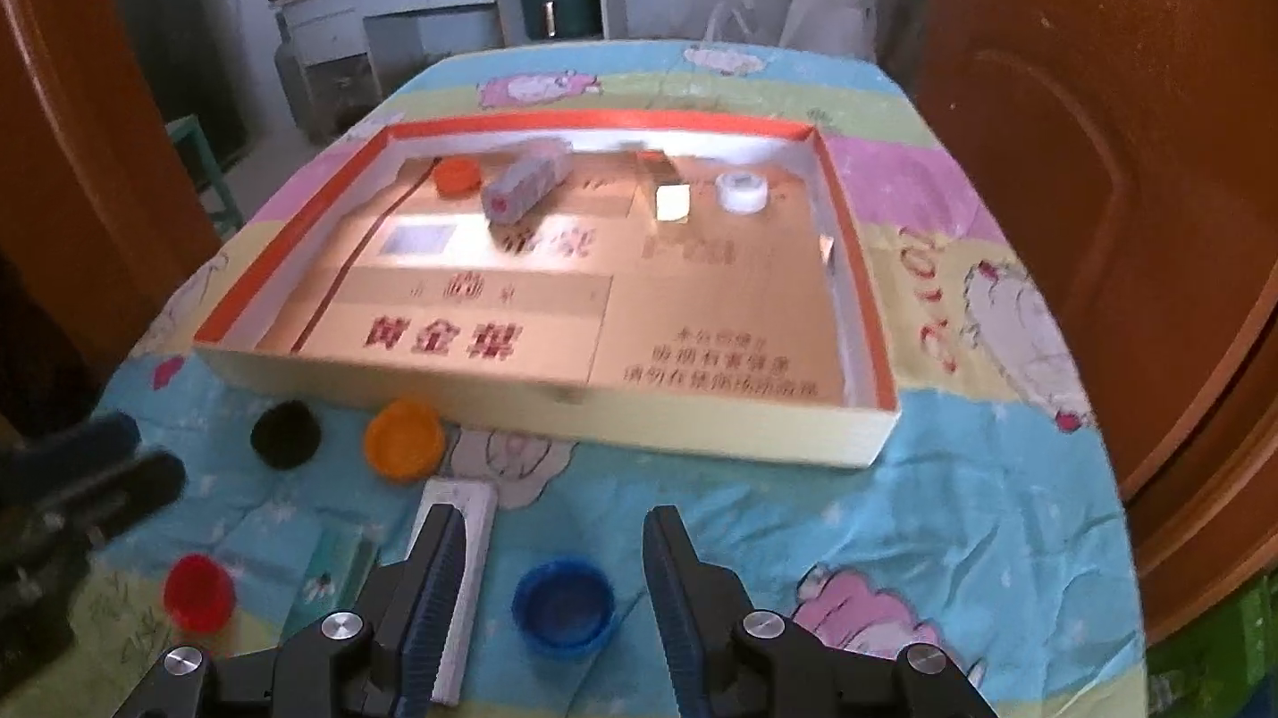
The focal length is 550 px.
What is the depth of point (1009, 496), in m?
0.157
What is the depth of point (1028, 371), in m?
0.193
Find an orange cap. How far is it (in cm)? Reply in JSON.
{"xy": [401, 436], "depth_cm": 20.3}
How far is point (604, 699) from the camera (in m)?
0.140
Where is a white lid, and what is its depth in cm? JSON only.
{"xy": [739, 190], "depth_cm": 27.5}
